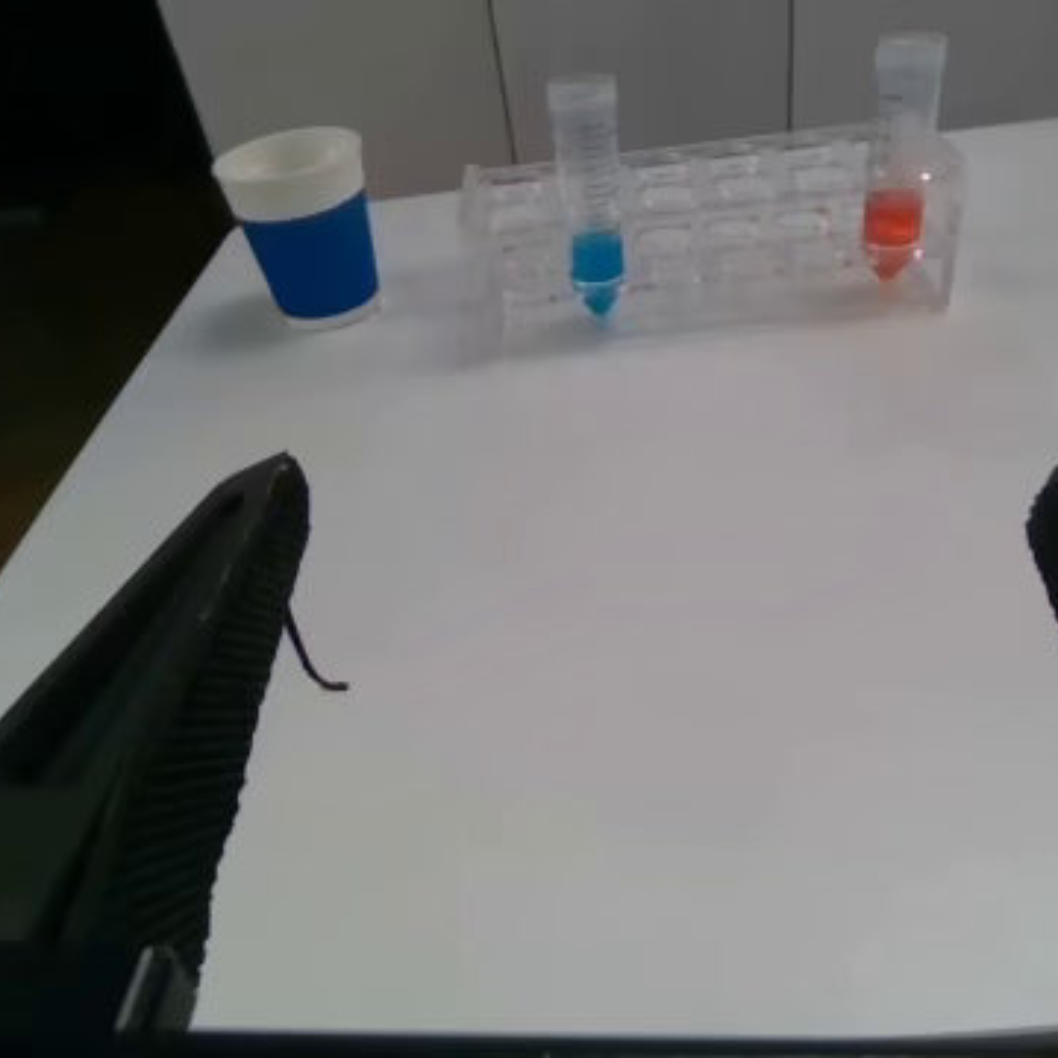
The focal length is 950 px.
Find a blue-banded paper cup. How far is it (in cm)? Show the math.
Pixel: (333, 277)
Edges: (283, 134), (309, 326)
Size in the image = √((309 − 283)² + (326 − 134)²) = 194 px
Physical size ≈ 10.6 cm
Distance = focal length × physical size ÷ size in the image = 950 × 10.6 ÷ 194 = 51.9 cm
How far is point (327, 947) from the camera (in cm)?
26.1
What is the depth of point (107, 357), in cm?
226.5
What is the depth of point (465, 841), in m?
0.281
